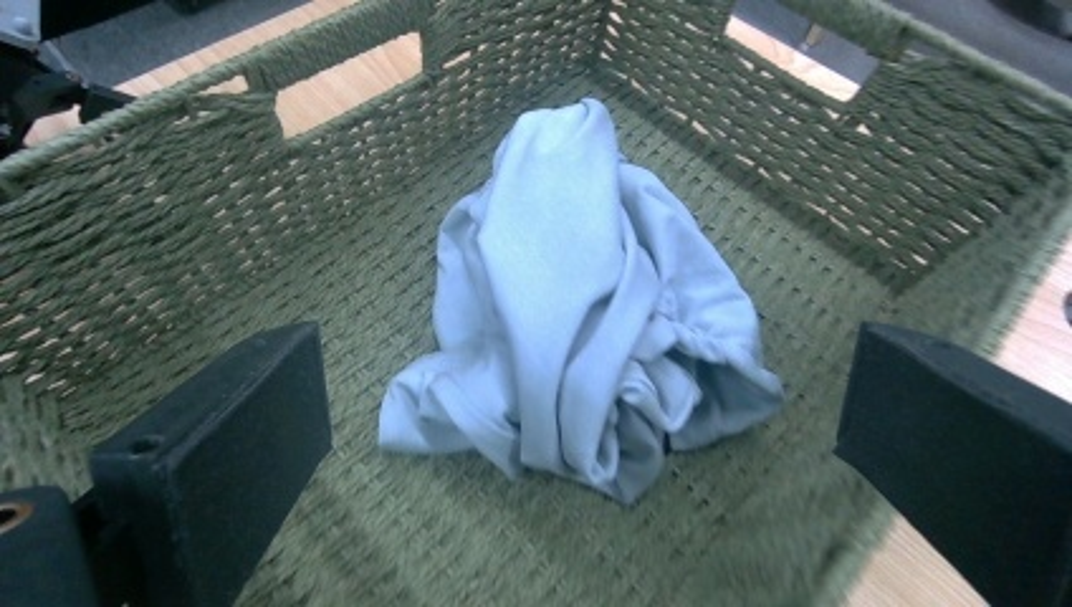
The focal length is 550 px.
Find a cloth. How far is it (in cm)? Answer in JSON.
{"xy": [592, 373], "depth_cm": 17.8}
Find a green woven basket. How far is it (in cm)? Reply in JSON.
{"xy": [198, 231], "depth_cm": 24.3}
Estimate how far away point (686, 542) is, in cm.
23.4
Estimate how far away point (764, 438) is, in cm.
25.9
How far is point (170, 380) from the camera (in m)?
0.259
